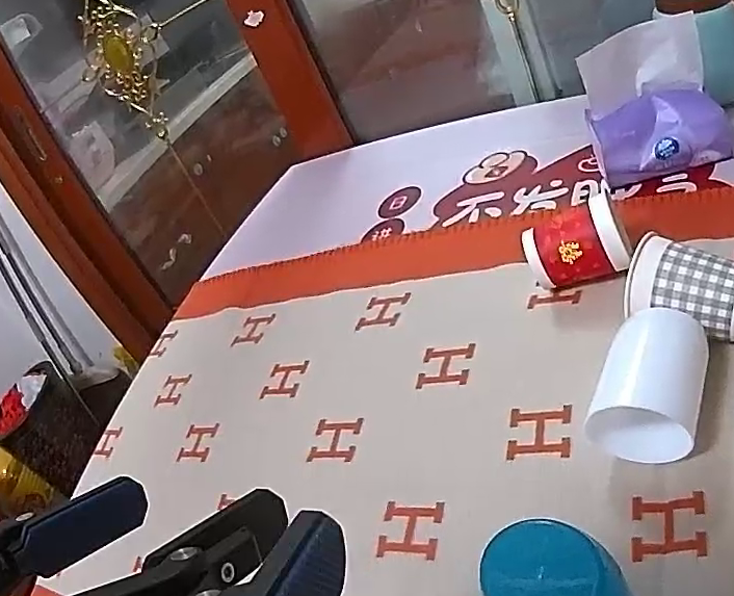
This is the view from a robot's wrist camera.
<question>i need the depth for the white cup located at x=649, y=399</question>
<answer>336 mm</answer>
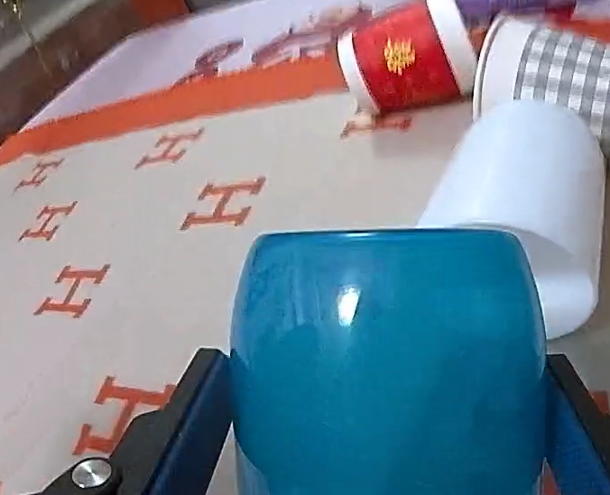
<question>i need the depth for the checked paper cup located at x=584, y=79</question>
<answer>212 mm</answer>
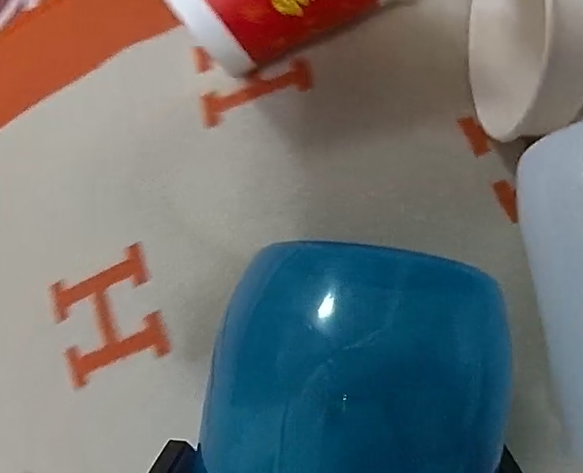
<question>i need the depth for the blue cup located at x=350, y=427</question>
<answer>80 mm</answer>
